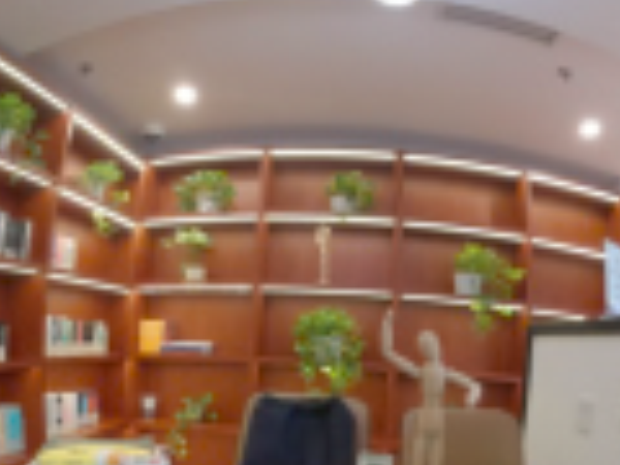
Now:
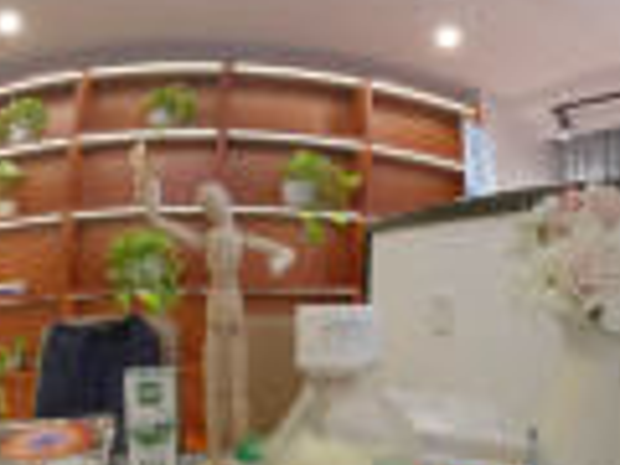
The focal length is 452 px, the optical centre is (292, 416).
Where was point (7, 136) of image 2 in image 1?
[195, 205]
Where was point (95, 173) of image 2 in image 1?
[281, 250]
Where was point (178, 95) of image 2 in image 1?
[357, 184]
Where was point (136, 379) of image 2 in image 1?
[366, 462]
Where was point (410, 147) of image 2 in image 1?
[566, 239]
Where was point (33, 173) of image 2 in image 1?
[221, 243]
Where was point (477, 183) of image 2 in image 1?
[616, 299]
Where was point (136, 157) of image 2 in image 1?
[321, 239]
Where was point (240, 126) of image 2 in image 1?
[414, 217]
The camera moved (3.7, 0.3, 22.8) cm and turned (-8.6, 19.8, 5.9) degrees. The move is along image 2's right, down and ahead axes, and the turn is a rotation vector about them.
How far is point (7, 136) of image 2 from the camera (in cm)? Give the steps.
Same point in image 1: (195, 205)
Lens distortion: too large to triangulate
Depth ~ 175.8 cm
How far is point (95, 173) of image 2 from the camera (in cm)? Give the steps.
Same point in image 1: (281, 250)
Lens distortion: too large to triangulate
Depth ~ 205.3 cm
